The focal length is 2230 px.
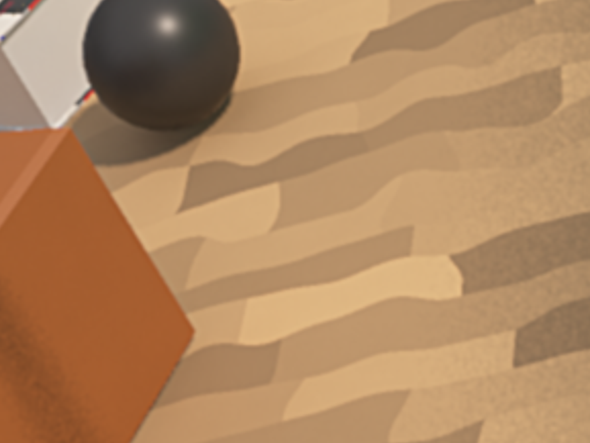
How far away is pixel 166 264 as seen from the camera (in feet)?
1.875

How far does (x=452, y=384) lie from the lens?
1.594 ft

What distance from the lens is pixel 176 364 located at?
53.5 cm

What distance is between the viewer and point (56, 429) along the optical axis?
0.496 meters

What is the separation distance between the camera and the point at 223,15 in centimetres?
60.4

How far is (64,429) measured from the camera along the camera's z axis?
498 millimetres

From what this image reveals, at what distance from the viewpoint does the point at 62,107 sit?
65.2cm
